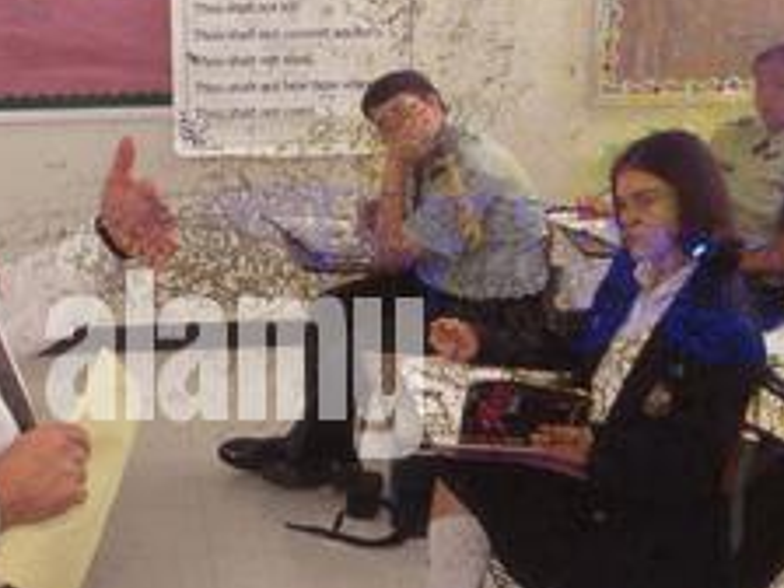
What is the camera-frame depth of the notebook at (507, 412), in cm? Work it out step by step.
Opposite edges: (407, 390), (586, 406)
Actual span across the view ≈ 28.4 cm
Span in pixels = √((586 − 407)² + (406 − 390)²) = 180 px
Focal length ≈ 1400 px
Depth = focal length × actual span ÷ span in pixels = 1400 × 28.4 ÷ 180 = 220.9 cm
